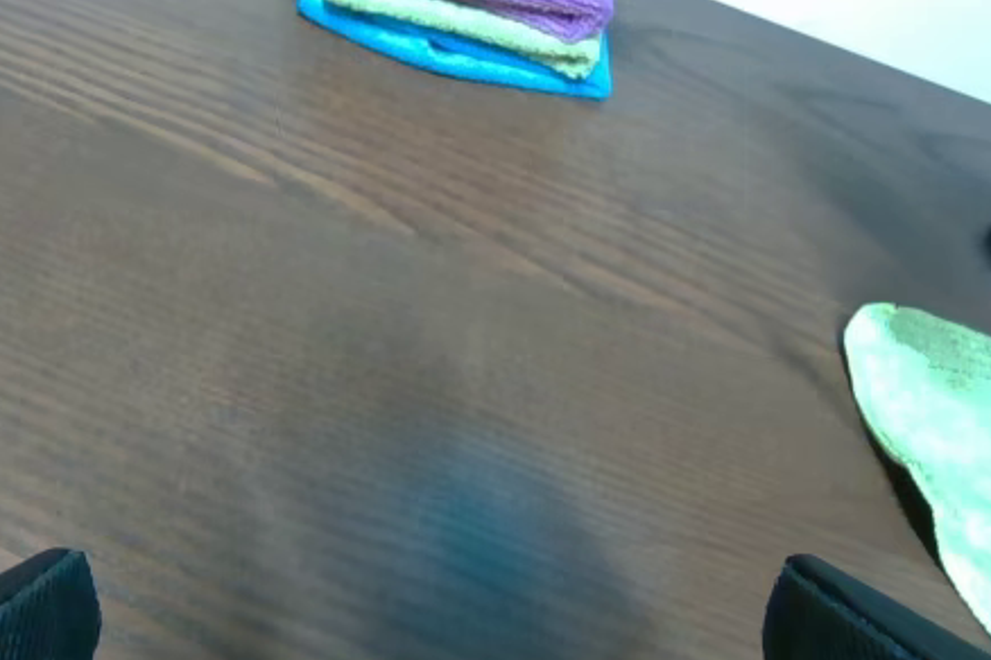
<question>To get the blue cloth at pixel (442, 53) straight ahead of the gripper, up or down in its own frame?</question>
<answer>up</answer>
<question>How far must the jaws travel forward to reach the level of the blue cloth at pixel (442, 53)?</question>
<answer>33.2 cm</answer>
